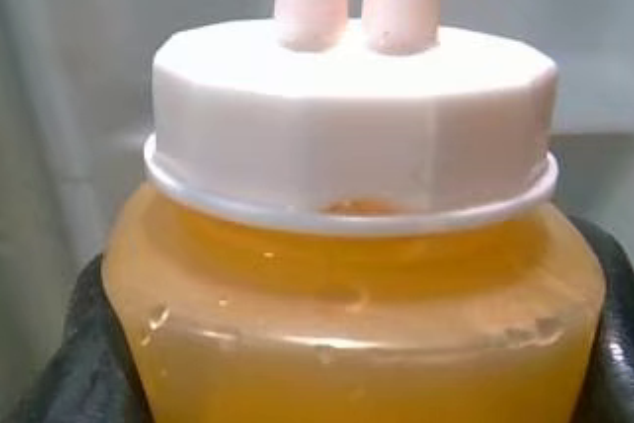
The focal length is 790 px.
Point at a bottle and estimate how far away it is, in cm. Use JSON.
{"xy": [354, 293], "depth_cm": 6.0}
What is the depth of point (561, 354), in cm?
6.3
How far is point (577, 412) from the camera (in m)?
0.068
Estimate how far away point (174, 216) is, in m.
0.068
